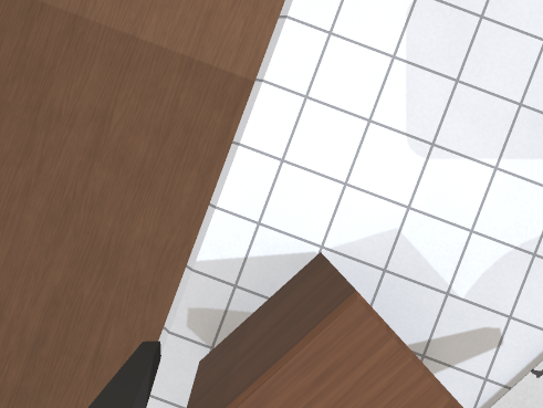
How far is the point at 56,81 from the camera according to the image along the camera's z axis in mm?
913

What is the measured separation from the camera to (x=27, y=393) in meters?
0.947

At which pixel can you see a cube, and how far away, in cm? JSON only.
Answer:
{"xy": [322, 383], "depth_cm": 8.0}

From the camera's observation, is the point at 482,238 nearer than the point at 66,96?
Yes

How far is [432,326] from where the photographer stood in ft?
0.407

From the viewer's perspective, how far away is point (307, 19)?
118mm

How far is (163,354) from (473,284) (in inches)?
3.26

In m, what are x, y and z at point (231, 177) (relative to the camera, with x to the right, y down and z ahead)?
(-0.010, -0.007, 0.119)

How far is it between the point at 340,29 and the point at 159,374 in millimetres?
101

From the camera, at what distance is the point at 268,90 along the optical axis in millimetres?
118

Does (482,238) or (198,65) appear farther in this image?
(198,65)

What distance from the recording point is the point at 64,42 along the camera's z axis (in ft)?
2.982

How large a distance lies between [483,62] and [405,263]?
56 mm

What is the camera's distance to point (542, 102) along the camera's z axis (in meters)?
0.122

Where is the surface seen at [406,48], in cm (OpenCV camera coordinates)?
(3.4, -4.0, 11.9)

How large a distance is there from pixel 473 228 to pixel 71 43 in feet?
3.179

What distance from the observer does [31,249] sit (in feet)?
3.051
